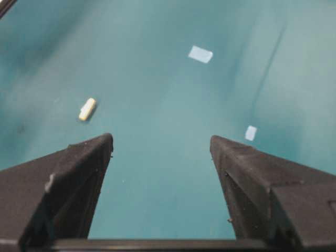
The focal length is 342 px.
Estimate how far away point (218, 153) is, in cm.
13.8
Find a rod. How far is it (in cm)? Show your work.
Location: (87, 109)
Opposite edges: (80, 120), (95, 99)
Size in the image = √((95 − 80)² + (120 − 99)²) = 26 px
True size ≈ 2.8 cm
Distance from the camera = focal length × true size / size in the image = 342 × 2.8 / 26 = 36.8 cm
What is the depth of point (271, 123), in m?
0.421
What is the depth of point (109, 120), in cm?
37.0
